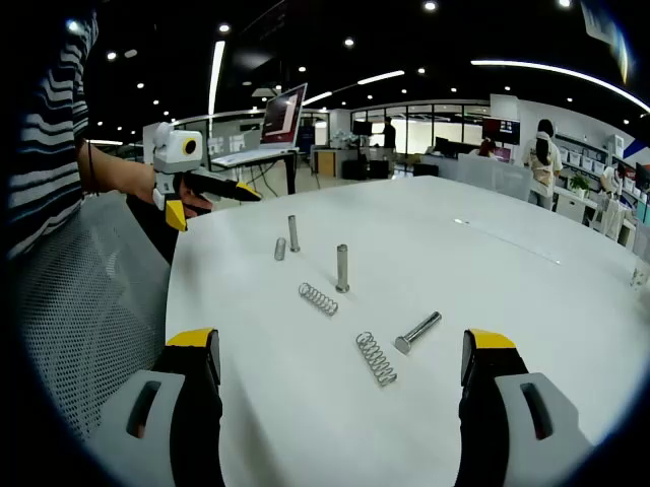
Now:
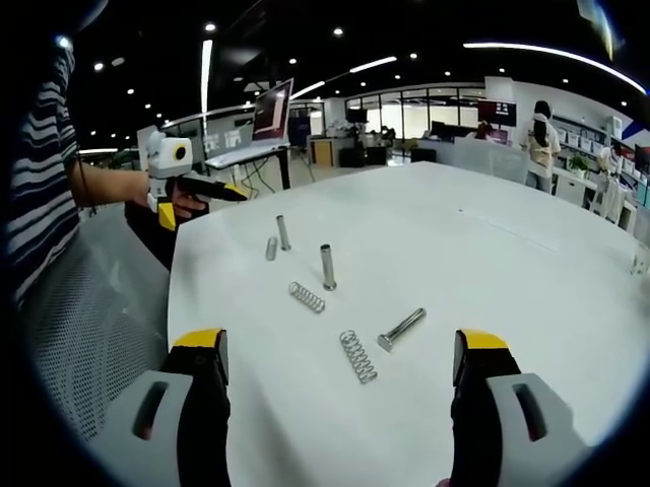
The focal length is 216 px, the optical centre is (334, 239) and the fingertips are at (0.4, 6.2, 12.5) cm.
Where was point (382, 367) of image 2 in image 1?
[400, 370]
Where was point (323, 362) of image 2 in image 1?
[338, 364]
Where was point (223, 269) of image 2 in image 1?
[229, 267]
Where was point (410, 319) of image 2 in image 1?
[425, 322]
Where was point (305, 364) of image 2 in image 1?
[318, 366]
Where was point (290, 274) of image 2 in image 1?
[300, 275]
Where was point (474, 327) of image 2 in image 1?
[482, 329]
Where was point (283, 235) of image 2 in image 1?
[293, 236]
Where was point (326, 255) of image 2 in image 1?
[342, 255]
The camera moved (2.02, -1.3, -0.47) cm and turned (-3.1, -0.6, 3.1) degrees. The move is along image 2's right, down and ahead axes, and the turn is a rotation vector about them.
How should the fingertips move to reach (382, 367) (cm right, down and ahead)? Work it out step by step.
Match in image 1: (400, 370)
Lens distortion: too large to triangulate
Depth ≈ 15.7 cm
Right of the camera ≈ 4.1 cm
Down from the camera ≈ 10.9 cm
From the fingertips = (right, down, depth) − fingertips = (4.1, 10.9, 15.7) − (0.4, 6.2, 12.5) = (3.7, 4.7, 3.2) cm
Is that point where the fingertips would close? no
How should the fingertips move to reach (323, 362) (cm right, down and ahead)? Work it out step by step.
Match in image 1: (338, 364)
Lens distortion: too large to triangulate
Depth ≈ 16.8 cm
Right of the camera ≈ -0.9 cm
Down from the camera ≈ 10.9 cm
From the fingertips = (right, down, depth) − fingertips = (-0.9, 10.9, 16.8) − (0.4, 6.2, 12.5) = (-1.3, 4.7, 4.3) cm
Is that point where the fingertips would close? no
